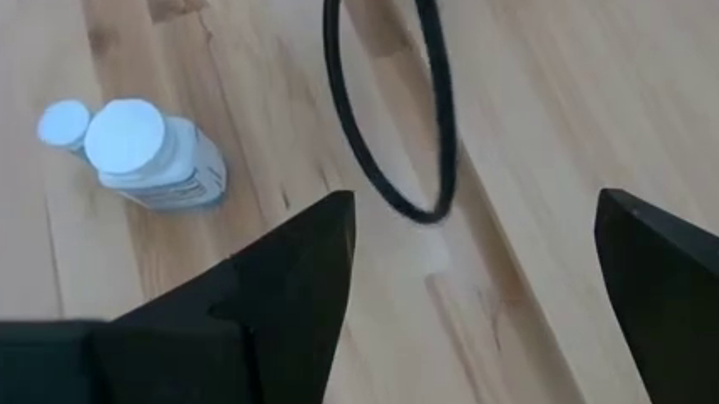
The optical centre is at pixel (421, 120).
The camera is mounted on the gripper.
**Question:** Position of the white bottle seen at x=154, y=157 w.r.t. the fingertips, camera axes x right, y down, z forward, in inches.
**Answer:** (-5.7, 0.0, 6.1)

